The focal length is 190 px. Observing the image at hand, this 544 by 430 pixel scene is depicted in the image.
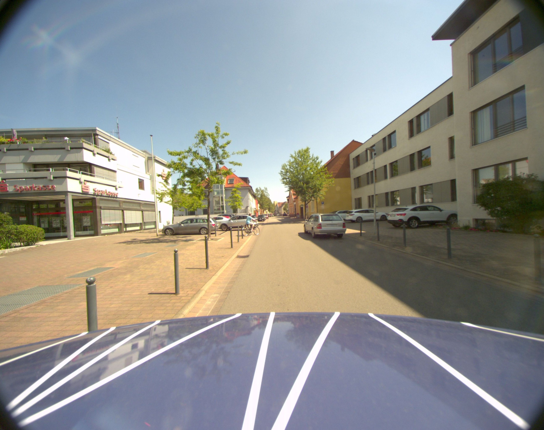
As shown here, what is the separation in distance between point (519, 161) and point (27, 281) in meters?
19.1

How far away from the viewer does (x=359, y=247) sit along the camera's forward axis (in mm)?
8481

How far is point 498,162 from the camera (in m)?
9.56

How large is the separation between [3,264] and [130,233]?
1245 centimetres

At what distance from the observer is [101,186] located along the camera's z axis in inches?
643

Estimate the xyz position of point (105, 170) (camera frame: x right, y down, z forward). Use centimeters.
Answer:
(-1546, -430, 1767)

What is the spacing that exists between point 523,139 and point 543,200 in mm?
3531

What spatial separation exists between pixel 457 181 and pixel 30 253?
24441mm

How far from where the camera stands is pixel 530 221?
781 cm

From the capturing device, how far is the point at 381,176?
24.0 metres

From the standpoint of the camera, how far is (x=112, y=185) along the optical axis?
689 inches

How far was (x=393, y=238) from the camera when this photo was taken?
10041 mm

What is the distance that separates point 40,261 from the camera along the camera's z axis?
7.95 meters

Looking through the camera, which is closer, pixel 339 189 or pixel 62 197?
pixel 62 197

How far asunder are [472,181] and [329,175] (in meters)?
16.6

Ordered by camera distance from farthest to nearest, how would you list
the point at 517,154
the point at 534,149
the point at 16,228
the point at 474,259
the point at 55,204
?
the point at 55,204, the point at 16,228, the point at 517,154, the point at 534,149, the point at 474,259

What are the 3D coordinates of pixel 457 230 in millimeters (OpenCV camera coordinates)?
(10322, 721, 10717)

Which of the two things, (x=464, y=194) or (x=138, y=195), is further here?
(x=138, y=195)

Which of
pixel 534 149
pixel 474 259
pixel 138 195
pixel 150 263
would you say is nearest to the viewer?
pixel 474 259

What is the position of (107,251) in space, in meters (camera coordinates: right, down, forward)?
(-8.61, 1.76, 9.91)

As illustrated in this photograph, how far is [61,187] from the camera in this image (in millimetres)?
13427

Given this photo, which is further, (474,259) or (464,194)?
(464,194)

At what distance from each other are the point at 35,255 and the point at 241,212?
1195 inches
